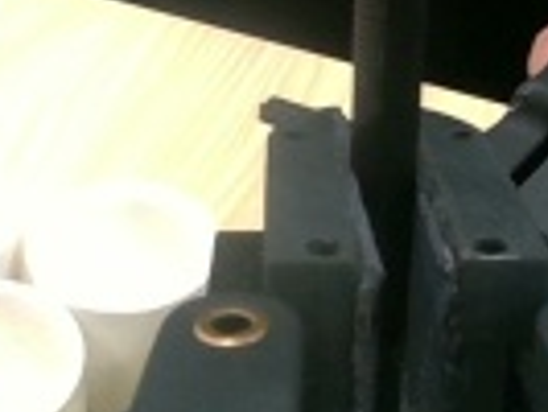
Need to know the nearer one: the spot at [179, 257] or the spot at [22, 154].
=> the spot at [179, 257]
Need to know the nearer one: the spot at [22, 129] or the spot at [356, 191].
=> the spot at [356, 191]
Need to know the nearer one: the spot at [302, 88] or the spot at [63, 212].
=> the spot at [63, 212]
